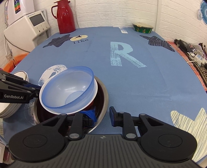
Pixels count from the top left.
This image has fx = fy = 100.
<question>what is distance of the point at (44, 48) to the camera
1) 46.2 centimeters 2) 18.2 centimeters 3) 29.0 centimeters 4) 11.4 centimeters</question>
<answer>1</answer>
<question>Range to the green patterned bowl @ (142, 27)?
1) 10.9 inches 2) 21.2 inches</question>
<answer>2</answer>
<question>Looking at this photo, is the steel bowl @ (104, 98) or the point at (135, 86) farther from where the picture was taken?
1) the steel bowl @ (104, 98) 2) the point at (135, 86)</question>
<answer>2</answer>
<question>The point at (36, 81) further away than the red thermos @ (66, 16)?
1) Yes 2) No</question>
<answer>2</answer>
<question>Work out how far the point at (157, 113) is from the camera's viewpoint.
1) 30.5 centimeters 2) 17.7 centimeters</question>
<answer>2</answer>
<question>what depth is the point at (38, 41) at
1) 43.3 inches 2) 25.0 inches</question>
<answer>2</answer>
